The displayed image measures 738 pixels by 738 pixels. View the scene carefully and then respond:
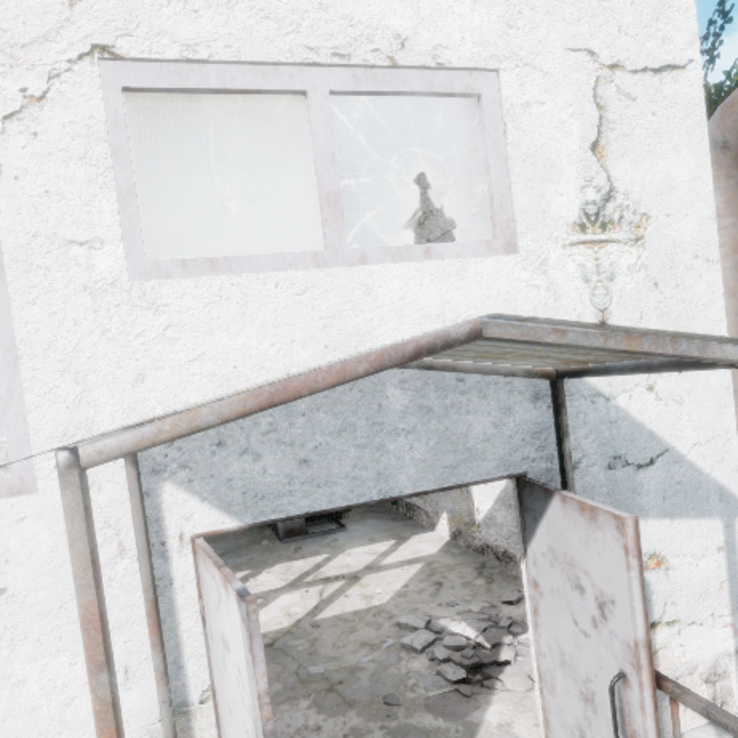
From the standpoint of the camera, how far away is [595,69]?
4214mm

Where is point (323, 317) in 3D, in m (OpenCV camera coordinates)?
(-0.32, -0.33, 3.38)

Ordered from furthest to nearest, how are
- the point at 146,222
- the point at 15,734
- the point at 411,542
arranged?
the point at 146,222 > the point at 411,542 > the point at 15,734

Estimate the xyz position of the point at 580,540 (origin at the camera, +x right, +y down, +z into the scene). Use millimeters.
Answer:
(1221, 1019, 3064)

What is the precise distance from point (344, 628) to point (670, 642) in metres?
3.47

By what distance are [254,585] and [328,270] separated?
6.15 metres

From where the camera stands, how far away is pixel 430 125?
327 inches

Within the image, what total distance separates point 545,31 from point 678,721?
4.71 meters

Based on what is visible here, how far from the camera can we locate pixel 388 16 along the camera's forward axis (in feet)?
12.0

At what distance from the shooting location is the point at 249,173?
9.19m

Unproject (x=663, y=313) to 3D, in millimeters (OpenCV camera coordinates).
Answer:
(2286, -410, 4310)

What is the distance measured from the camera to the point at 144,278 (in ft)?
10.0

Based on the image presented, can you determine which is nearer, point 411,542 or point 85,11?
point 85,11

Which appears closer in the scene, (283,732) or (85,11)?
(85,11)

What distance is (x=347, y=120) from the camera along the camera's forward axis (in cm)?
797

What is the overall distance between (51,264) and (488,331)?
8.15ft

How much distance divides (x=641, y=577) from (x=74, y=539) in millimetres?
2607

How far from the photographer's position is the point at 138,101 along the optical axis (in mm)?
6539

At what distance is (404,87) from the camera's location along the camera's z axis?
3.72 metres

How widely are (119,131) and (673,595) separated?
5204 mm

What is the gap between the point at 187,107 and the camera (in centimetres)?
688

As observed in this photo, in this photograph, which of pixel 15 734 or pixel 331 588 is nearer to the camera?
pixel 15 734

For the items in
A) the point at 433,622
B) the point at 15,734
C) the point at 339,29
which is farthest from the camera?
the point at 433,622
